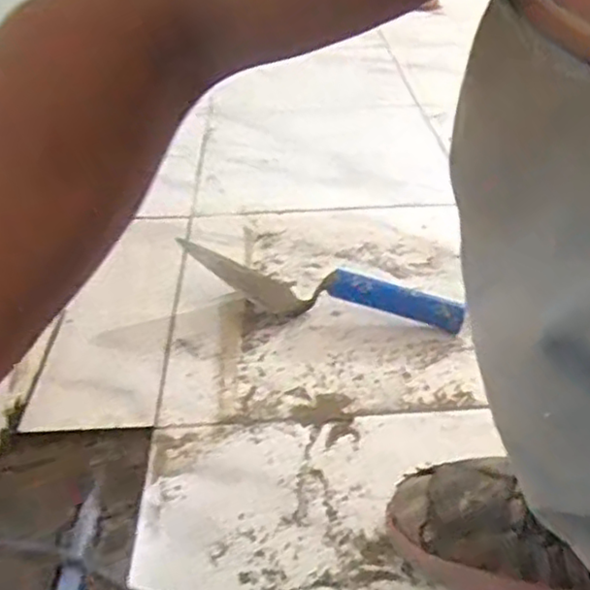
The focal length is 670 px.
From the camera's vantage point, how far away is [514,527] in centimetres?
45.3

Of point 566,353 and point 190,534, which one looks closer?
point 566,353

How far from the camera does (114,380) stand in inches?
25.93

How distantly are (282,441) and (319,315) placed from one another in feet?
0.580

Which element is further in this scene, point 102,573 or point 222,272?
point 222,272

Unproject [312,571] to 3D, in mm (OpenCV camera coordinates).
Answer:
(14, 204, 497)

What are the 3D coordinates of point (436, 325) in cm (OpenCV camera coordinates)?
(15.0, 3.3, 70.7)

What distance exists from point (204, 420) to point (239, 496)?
9.3 cm

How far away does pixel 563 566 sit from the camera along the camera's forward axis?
0.435m

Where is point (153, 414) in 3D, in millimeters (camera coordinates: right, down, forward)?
(-131, 112, 632)

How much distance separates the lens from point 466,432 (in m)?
0.588

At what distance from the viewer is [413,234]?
2.781 feet

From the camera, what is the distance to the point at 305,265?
31.92 inches

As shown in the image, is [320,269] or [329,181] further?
[329,181]

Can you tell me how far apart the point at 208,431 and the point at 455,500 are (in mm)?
233

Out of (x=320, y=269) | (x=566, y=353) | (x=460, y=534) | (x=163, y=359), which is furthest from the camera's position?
(x=320, y=269)

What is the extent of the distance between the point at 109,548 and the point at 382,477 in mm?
224

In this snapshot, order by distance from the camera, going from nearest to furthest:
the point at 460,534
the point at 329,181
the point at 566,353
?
1. the point at 566,353
2. the point at 460,534
3. the point at 329,181

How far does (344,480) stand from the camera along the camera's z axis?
561mm

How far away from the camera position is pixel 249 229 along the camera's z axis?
2.842 feet

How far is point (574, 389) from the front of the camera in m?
0.280

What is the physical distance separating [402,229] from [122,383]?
0.404 m

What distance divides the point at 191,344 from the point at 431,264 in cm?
30.3
